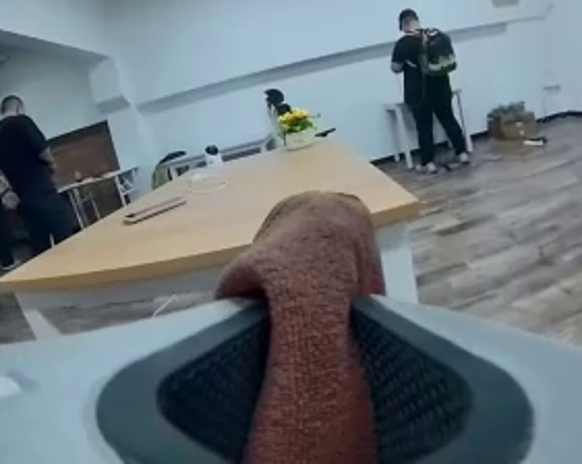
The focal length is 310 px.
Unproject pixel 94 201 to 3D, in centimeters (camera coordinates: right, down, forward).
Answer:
(-265.8, -28.3, 394.7)

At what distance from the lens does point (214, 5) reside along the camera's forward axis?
292.1 cm

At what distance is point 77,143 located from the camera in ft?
12.227

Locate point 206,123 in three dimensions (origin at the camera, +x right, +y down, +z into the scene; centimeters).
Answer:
(-105.2, -126.8, 356.6)

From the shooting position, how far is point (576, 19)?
2273 mm

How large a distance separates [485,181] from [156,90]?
3.664m

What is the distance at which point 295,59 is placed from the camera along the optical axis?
3169mm

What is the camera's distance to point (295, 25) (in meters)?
3.005

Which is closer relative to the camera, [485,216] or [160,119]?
[485,216]

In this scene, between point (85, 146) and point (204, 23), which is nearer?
point (204, 23)

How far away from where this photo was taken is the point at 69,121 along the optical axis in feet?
11.699

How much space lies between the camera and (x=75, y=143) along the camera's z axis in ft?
12.229

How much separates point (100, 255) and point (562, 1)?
5.009m

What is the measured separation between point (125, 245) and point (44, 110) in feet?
14.757

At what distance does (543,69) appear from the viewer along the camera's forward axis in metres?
3.041

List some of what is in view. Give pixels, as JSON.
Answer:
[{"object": "cloth", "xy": [307, 351]}]

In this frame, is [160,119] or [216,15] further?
[160,119]

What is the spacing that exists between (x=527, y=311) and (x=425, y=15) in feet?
11.415
